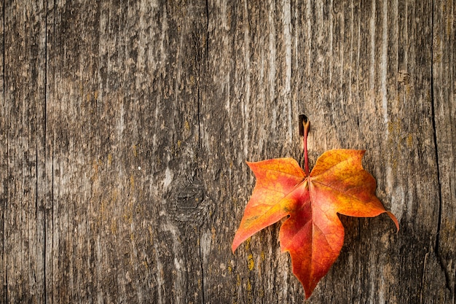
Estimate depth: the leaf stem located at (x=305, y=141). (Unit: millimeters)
Looks like 210 millimeters.
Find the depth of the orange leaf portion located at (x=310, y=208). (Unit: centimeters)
It's roughly 20.4 centimeters from the lens.
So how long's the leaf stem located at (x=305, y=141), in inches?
Maybe 1.2 inches.
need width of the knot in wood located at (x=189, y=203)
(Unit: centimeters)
About 2.1 centimeters across.
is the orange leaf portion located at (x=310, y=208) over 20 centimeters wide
No.
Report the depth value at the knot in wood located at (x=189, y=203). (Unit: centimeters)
It's about 22.6 centimeters away.
